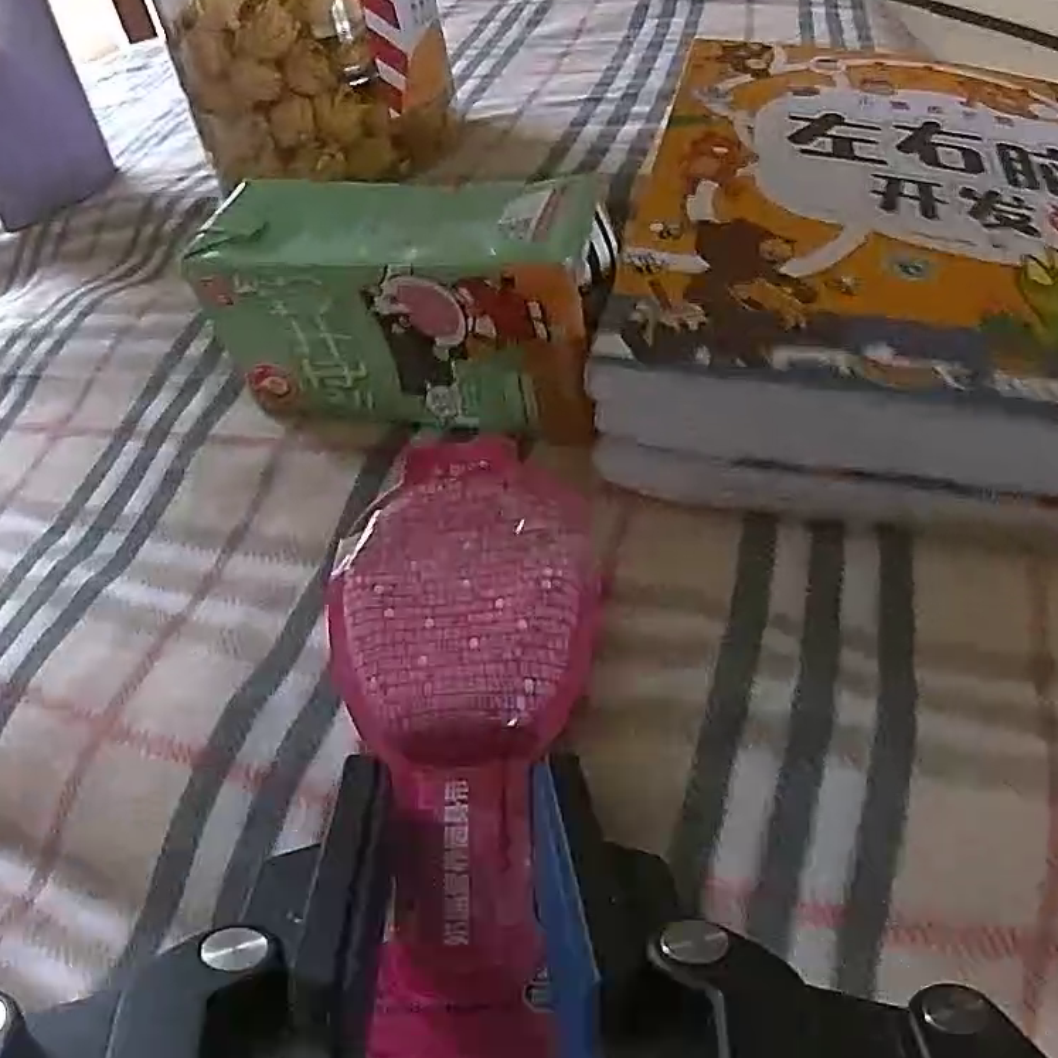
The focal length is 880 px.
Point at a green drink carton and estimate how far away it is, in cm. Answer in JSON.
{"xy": [398, 303], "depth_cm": 16.0}
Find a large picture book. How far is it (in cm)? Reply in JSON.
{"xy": [877, 259], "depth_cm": 15.1}
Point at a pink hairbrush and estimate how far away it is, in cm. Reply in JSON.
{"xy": [461, 611], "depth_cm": 12.8}
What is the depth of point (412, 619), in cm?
12.8
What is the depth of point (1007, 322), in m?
0.134
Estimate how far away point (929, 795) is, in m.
0.104
